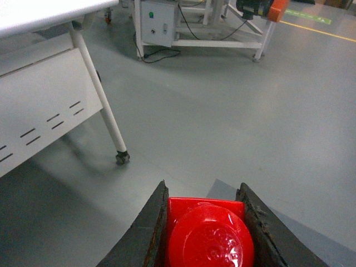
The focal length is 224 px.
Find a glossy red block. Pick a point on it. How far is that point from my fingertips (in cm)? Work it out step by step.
Where the fingertips would meet: at (200, 189), depth: about 10.1 cm
Glossy red block: at (207, 236), depth: about 6.8 cm
Forward = object depth - fingertip depth = 6.8 - 10.1 = -3.3 cm
Right of the fingertips: about -0.1 cm
Down from the fingertips: about 0.7 cm
Straight-line distance = sqrt(forward^2 + right^2 + down^2) = sqrt((-3.3)^2 + (-0.1)^2 + 0.7^2) = 3.4 cm
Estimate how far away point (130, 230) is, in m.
0.07
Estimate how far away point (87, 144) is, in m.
1.26
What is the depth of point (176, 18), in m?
1.73
